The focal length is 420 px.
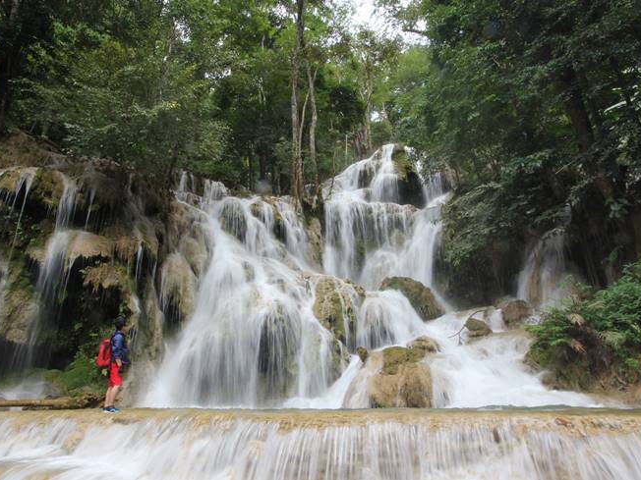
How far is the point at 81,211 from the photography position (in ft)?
31.1

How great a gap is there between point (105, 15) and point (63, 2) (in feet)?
4.48

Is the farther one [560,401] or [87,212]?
[87,212]

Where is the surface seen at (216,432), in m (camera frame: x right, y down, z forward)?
(-1.25, 2.31, 4.90)

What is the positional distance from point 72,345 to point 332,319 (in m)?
5.88

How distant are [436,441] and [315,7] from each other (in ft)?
70.3

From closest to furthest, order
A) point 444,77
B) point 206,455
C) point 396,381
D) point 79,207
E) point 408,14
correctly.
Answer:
point 206,455
point 396,381
point 79,207
point 444,77
point 408,14

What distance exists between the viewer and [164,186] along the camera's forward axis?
480 inches

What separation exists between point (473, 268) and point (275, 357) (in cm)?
765

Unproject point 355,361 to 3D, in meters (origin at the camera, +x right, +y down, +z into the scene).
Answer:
(0.75, 2.70, 9.28)

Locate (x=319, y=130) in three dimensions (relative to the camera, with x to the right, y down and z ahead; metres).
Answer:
(-0.14, -6.27, 23.73)

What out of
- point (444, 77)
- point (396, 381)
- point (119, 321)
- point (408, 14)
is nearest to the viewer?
point (119, 321)

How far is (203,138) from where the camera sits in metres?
11.1

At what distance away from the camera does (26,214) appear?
890 centimetres

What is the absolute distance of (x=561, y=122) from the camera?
45.0ft

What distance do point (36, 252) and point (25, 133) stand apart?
202 inches

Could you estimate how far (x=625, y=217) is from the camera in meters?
10.6

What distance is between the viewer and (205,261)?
11.7 meters

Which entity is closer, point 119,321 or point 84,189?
point 119,321

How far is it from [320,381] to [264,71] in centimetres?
1564

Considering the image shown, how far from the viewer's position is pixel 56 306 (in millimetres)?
8576

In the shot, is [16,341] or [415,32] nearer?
[16,341]

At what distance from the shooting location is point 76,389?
7.94 metres
